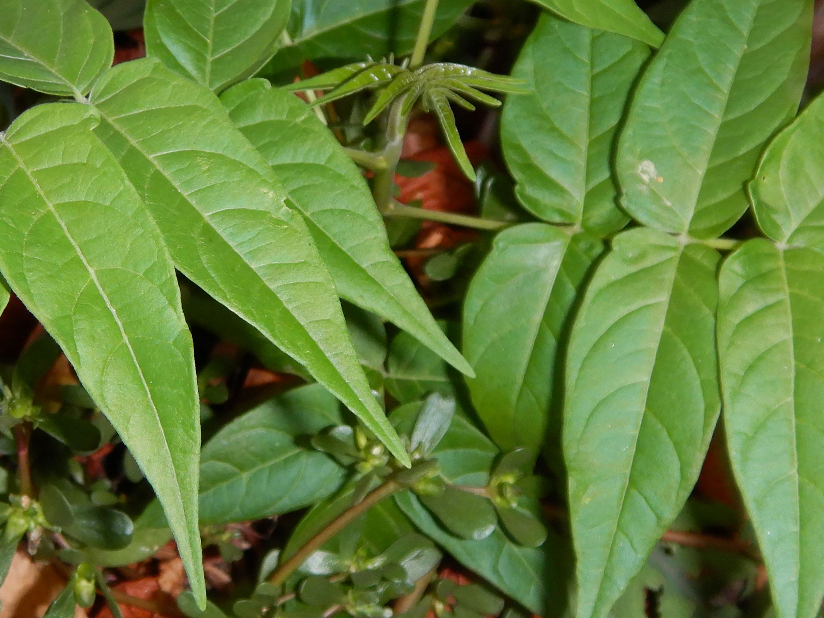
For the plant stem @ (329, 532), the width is 0.003 meters.
